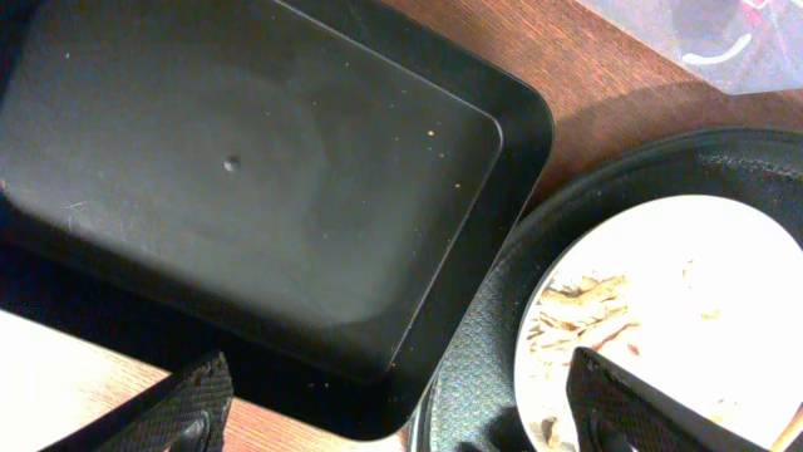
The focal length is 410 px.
Where do I need to move, side to side and up and down, to be pointing at the black tray at 271,157? Use a full sentence.
For a straight-on approach to the black tray at 271,157, shift the end effector 6.7 cm left and 1.1 cm up.
left or right of the gripper, the round white plate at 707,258? Use a full sentence.
Relative to my fingers, the round white plate is on my right.
Depth to the round white plate, please. Use a full sentence.
Along the camera's viewing axis, the round white plate is 24.1 cm out.
How far forward is the black tray at 271,157, measured from the fingertips along where the gripper points? Use a full sentence.
The approach depth from the fingertips to the black tray at 271,157 is about 13.5 cm.
